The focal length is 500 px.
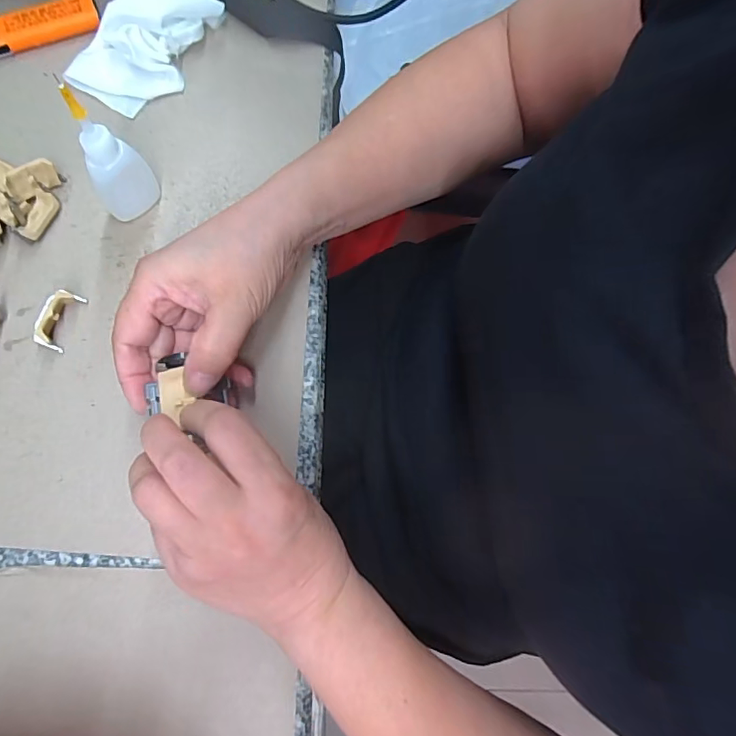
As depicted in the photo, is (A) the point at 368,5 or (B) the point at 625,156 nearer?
(B) the point at 625,156

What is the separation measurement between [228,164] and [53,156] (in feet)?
0.377

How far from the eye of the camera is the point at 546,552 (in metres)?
0.212

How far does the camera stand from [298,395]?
11.57 inches

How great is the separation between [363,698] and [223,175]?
11.87 inches

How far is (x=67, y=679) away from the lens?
9.53 inches

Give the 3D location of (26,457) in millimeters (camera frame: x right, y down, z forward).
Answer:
(-196, 51, 259)

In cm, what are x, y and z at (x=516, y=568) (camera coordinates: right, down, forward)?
(6.1, 8.7, 23.0)

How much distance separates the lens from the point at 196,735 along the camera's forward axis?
0.246 m

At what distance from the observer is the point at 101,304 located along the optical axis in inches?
11.13

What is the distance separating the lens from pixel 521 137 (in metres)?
0.336

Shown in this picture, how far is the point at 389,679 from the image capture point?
0.230 meters

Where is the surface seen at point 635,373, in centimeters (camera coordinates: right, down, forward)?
(8.7, 0.2, 18.1)

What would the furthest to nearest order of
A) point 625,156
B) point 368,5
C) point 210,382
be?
point 368,5 → point 210,382 → point 625,156

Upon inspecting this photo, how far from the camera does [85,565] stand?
0.254 metres

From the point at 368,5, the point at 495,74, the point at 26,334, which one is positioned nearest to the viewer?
the point at 26,334

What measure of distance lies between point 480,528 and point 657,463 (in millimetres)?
102

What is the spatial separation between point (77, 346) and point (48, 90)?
18.4 centimetres

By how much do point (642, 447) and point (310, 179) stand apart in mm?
194

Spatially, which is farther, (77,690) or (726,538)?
(77,690)

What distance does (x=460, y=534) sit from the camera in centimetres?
27.6

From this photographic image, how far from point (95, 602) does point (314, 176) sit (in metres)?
0.258
